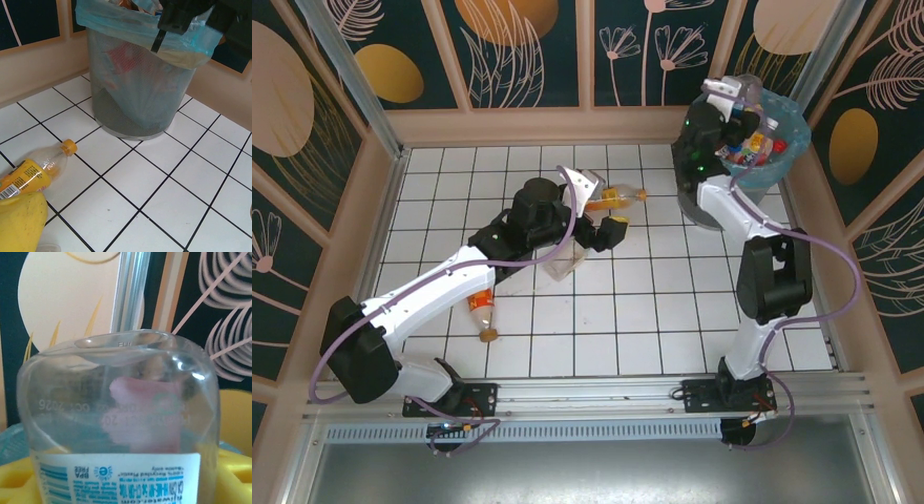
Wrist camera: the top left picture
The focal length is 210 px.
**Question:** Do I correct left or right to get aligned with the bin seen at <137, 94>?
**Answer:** left

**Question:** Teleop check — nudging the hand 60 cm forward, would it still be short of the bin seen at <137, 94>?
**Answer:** no

